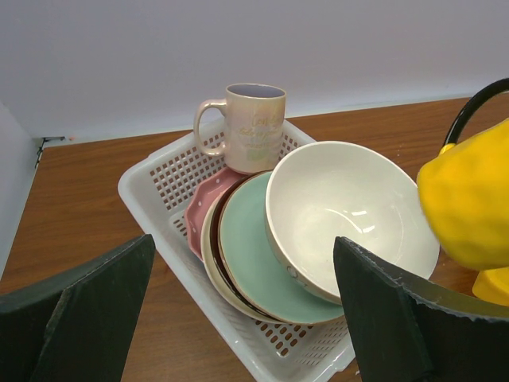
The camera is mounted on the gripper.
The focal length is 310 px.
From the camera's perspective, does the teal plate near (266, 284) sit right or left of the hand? Right.
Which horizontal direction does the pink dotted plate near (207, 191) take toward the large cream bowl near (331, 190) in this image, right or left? Right.
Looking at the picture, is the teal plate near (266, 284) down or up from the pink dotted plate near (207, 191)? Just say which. Down.
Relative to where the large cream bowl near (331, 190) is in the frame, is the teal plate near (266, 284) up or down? Down.
